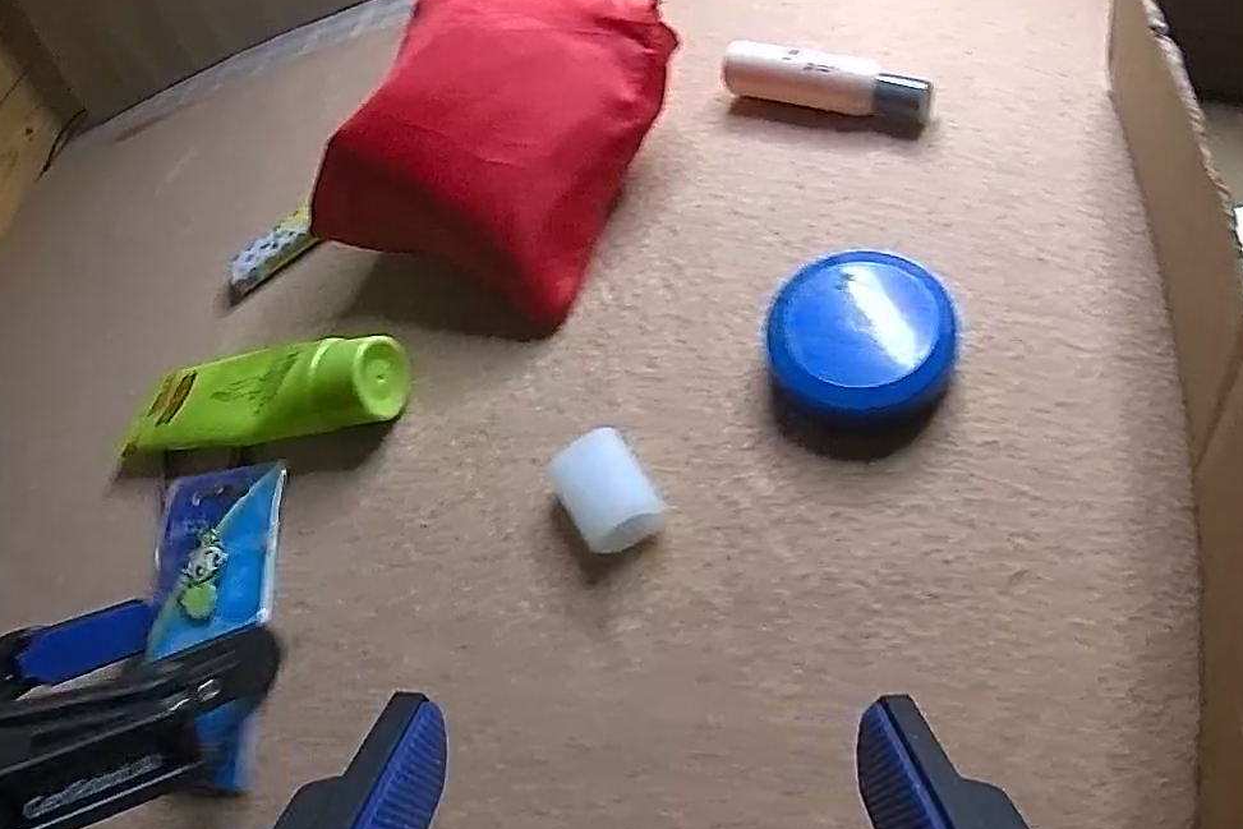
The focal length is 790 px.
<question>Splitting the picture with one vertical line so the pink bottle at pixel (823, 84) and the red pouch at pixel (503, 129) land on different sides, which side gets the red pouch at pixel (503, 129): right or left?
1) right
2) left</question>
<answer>2) left</answer>
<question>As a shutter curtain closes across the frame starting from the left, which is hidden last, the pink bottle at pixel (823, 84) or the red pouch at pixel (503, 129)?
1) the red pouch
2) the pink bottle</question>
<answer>2) the pink bottle</answer>
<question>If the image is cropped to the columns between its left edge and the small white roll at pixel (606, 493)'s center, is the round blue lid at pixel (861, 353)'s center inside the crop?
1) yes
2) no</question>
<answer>2) no</answer>
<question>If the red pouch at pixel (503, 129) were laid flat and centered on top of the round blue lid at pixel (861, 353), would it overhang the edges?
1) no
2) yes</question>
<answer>2) yes</answer>
